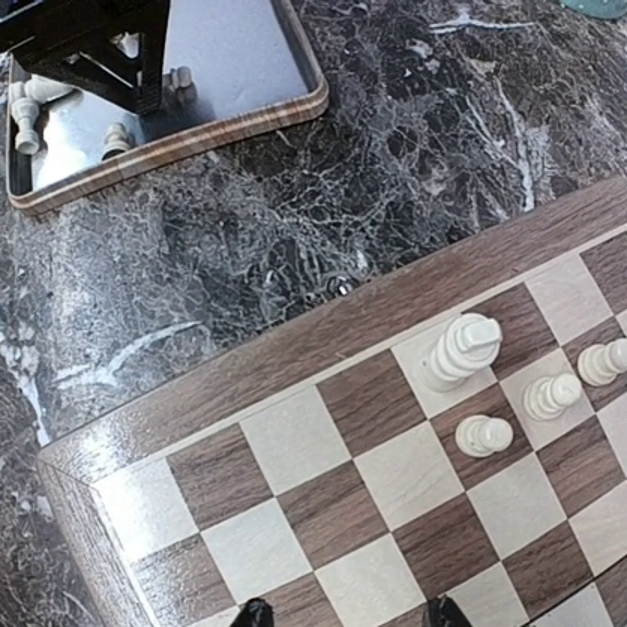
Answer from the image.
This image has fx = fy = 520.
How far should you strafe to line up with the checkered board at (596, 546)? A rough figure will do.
10 centimetres to the right, roughly.
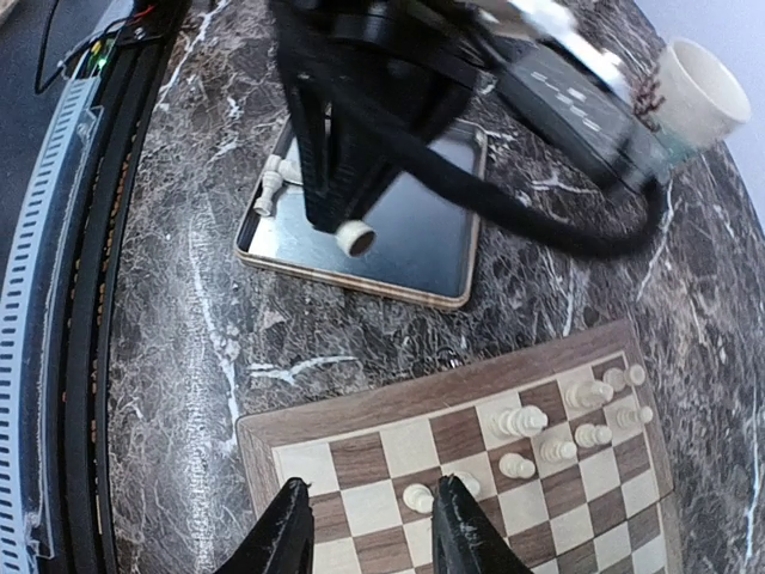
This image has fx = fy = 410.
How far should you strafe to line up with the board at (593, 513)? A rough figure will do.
15 centimetres to the right, roughly.
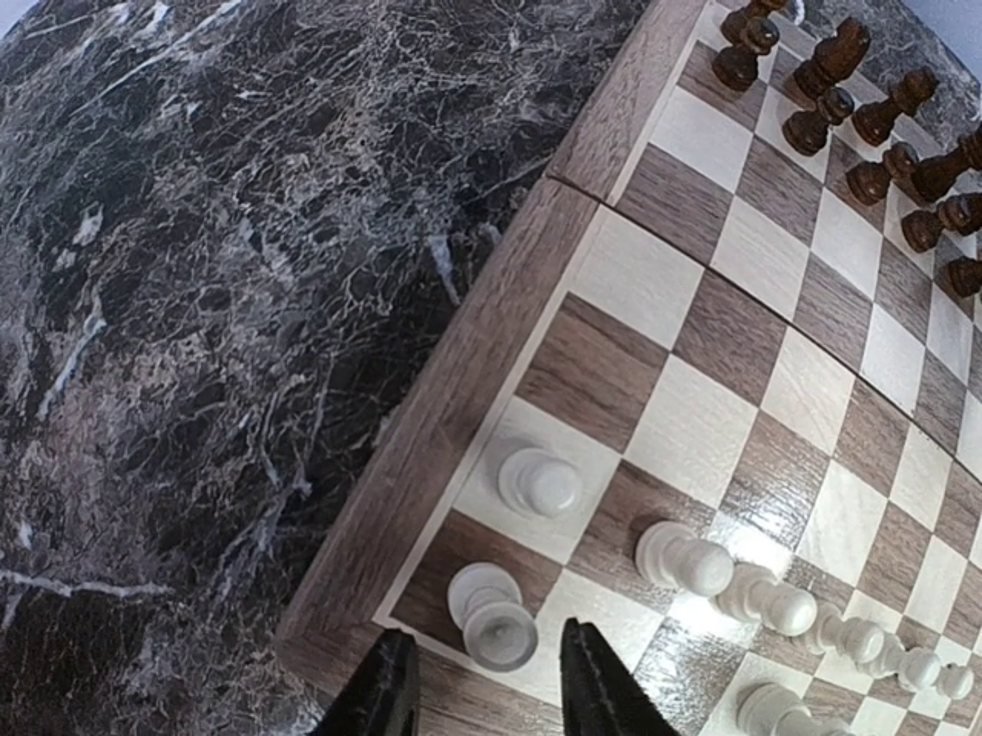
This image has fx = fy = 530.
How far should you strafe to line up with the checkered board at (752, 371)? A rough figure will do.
7 centimetres to the right, roughly.
